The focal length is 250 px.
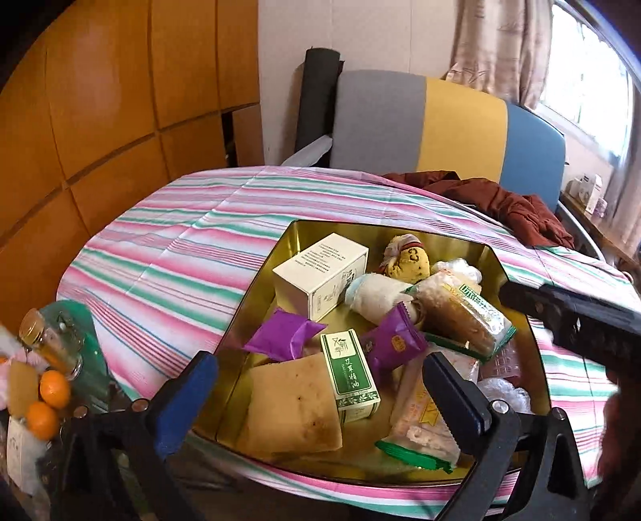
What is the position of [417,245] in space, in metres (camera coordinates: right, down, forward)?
(0.109, -0.040, 0.255)

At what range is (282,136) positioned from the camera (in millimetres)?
1264

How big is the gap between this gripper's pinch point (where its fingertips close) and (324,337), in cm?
7.1

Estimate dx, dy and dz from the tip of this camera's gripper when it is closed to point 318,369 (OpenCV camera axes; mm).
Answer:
(0, 28, 36)

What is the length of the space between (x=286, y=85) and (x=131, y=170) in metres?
0.968

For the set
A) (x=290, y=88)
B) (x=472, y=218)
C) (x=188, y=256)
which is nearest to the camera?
(x=188, y=256)

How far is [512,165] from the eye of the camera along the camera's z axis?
2.357 feet

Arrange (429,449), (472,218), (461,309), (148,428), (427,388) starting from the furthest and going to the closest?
1. (472,218)
2. (461,309)
3. (429,449)
4. (427,388)
5. (148,428)

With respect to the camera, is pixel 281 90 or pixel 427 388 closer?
pixel 427 388

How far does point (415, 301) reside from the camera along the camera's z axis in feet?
0.717

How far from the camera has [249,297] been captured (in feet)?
0.722

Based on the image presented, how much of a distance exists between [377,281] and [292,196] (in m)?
0.315

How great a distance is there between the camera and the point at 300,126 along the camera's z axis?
40.19 inches

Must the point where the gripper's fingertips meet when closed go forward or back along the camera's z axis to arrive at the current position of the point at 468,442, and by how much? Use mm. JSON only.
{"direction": "back", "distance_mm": 71}

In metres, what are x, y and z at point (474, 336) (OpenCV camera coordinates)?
(0.134, 0.048, 0.178)

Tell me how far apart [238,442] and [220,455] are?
0.024 metres

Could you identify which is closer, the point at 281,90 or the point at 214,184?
the point at 214,184

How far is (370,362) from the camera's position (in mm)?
190

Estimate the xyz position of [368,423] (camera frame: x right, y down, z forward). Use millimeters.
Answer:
(42, 119, 179)

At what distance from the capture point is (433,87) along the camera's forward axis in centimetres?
69.7

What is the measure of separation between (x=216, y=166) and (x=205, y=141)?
0.149 m

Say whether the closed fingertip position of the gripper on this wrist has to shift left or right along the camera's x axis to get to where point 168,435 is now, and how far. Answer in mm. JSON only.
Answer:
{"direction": "left", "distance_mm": 50}

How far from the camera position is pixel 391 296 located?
22.4 cm

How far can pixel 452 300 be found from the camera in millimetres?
197

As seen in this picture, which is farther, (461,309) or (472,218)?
(472,218)

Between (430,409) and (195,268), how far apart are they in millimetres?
333

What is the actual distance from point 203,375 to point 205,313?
7.65 inches
